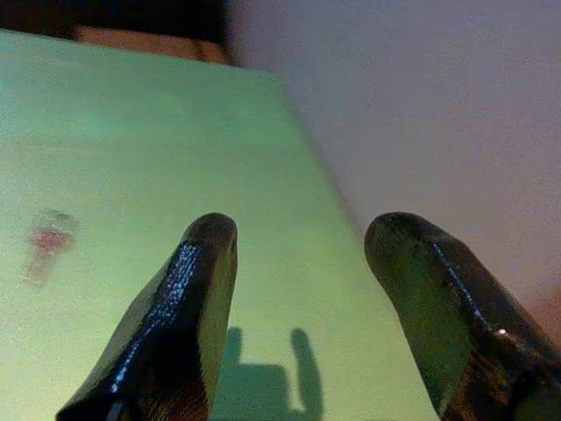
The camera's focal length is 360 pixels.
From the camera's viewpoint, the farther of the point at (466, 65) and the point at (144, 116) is the point at (144, 116).
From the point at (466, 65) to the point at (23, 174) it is 37.6 centimetres.
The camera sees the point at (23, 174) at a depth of 31.7 centimetres.
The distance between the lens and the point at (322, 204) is 39.4 centimetres.
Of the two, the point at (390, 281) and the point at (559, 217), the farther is the point at (559, 217).
